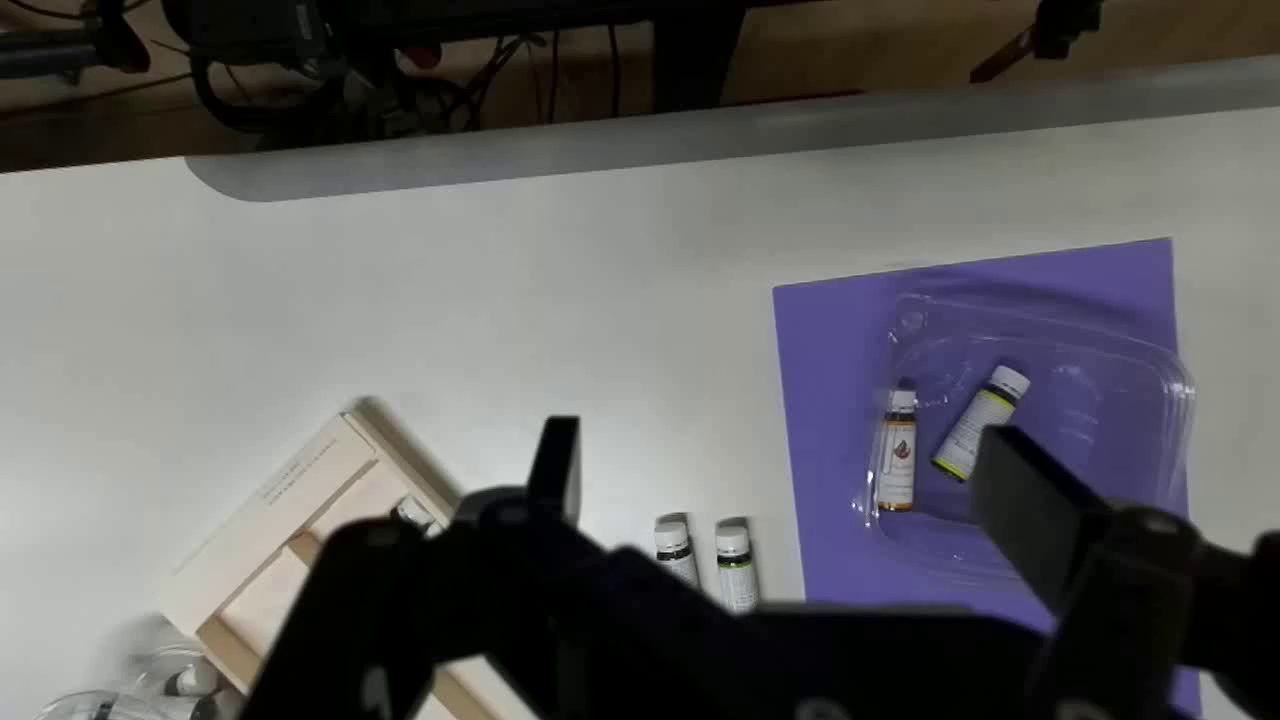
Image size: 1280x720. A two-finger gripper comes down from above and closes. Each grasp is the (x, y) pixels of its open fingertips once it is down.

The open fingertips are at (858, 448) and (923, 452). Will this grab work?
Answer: Yes

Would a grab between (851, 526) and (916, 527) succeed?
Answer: No

